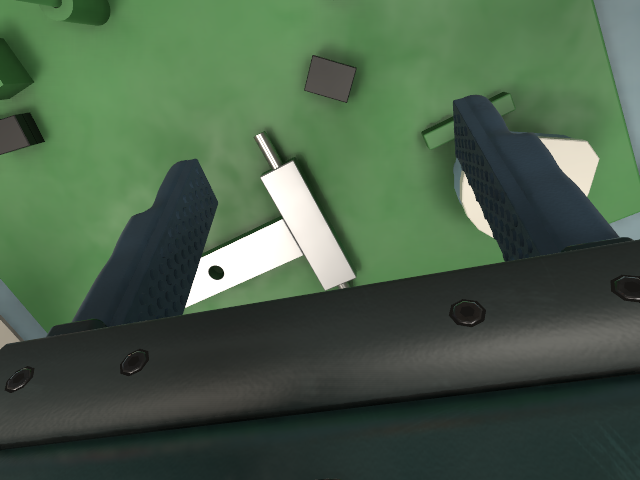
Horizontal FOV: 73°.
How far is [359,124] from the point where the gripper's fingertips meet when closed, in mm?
116

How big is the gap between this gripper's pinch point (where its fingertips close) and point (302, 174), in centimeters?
11.6

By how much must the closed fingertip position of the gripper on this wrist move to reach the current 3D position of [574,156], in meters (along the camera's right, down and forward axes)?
(0.124, -0.012, 0.065)

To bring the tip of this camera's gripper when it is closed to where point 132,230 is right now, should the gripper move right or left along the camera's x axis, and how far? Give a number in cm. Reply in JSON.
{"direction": "left", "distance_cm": 5.5}

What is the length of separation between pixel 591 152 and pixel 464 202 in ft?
0.210

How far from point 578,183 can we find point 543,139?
3.1 centimetres

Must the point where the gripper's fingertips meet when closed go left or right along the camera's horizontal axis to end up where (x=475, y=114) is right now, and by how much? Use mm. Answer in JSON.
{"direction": "right", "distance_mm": 43}

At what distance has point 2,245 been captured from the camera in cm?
30.9

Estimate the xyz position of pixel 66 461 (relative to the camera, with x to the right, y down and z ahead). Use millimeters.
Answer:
(-33, 29, 56)

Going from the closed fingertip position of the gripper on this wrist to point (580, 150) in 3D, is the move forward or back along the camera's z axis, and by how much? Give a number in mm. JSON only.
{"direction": "forward", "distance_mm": 63}

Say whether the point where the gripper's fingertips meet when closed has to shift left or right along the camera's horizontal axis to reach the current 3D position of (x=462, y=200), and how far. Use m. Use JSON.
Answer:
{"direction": "right", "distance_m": 0.073}

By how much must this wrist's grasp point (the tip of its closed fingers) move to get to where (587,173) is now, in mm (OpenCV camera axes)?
(132, -4, 67)

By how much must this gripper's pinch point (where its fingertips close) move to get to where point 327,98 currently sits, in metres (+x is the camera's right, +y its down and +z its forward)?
(0.002, -0.053, 0.103)

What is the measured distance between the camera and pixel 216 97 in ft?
0.844

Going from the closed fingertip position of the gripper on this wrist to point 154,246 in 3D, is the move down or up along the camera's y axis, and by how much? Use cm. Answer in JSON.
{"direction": "down", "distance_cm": 3.1}

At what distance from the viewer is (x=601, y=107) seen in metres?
0.243

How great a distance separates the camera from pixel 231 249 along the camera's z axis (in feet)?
0.933

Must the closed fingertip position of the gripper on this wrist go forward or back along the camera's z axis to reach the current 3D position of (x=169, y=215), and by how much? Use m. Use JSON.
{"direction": "back", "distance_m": 0.025}

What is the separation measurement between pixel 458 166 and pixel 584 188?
6.3 centimetres

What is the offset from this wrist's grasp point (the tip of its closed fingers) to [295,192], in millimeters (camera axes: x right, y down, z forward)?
(-17, 0, 116)
